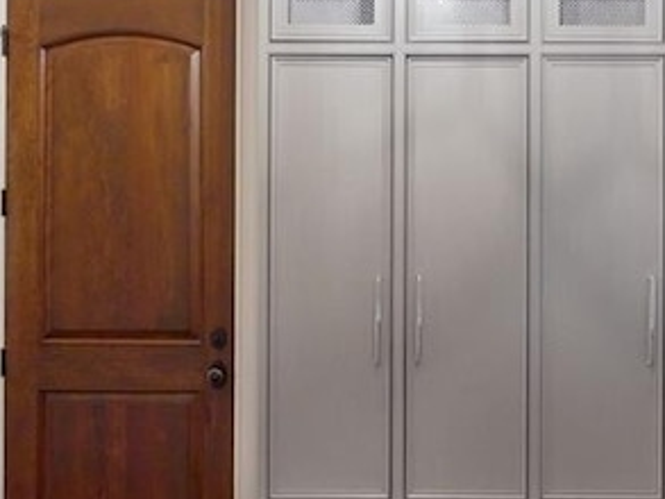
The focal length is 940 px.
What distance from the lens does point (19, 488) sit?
3.36 metres

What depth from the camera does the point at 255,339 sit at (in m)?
3.16

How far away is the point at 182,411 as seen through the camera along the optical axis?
3.28 metres

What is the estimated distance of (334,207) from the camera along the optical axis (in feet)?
9.25

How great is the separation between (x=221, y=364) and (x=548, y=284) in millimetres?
1168

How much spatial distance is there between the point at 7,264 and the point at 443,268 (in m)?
1.51

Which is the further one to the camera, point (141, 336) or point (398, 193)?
point (141, 336)

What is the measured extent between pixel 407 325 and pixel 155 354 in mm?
956

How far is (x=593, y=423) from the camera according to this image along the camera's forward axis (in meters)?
2.69

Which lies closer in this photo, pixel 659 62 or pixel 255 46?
pixel 659 62

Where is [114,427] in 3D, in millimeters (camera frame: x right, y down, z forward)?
(-713, 596, 3308)

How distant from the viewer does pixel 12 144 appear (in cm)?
336

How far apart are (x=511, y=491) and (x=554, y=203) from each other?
862 mm

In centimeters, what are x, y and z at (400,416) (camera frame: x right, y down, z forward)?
(20, 49, 277)

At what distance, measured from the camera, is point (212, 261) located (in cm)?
326

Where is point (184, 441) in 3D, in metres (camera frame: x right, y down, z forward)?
(-0.48, 0.64, 3.28)

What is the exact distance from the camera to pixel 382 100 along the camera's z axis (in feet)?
9.19

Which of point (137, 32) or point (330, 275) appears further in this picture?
point (137, 32)

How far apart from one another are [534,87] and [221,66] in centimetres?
111

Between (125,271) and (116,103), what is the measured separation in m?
0.56

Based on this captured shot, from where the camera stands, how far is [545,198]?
2.72 m
